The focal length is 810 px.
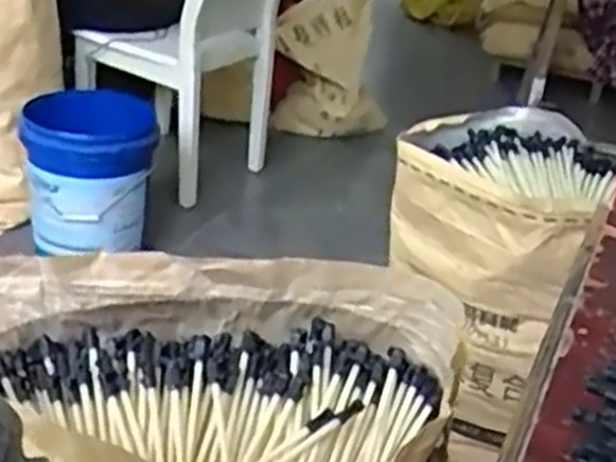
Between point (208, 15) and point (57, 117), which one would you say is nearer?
point (57, 117)

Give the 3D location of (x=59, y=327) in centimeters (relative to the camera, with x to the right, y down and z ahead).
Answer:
(-21.7, 8.5, 71.4)

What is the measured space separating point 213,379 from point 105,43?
1736mm

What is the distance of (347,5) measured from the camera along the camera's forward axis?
111.63 inches

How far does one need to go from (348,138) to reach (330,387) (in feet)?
7.502

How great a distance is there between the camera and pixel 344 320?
2.364ft

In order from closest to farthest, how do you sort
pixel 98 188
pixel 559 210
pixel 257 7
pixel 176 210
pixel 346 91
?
pixel 559 210 < pixel 98 188 < pixel 257 7 < pixel 176 210 < pixel 346 91

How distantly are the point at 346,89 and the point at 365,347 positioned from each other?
2.197m

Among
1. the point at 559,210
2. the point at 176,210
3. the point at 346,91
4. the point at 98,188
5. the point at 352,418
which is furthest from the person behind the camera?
the point at 346,91

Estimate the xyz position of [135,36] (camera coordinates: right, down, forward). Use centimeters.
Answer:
(-45.9, -51.7, 216.8)

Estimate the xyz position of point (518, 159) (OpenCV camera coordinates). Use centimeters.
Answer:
(28.5, -9.7, 109.4)

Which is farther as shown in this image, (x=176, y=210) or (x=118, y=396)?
(x=176, y=210)

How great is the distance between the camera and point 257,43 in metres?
2.377

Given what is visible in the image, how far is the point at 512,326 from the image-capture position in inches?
42.43

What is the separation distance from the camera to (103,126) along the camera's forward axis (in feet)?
6.247

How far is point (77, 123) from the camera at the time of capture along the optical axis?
1897 millimetres

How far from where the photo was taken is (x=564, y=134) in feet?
3.746

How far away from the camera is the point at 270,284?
2.281 ft

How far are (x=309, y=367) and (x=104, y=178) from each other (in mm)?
1282

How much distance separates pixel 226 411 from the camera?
655mm

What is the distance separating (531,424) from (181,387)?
0.272 m

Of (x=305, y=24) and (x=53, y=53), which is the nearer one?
(x=53, y=53)

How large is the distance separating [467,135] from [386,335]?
0.520 meters
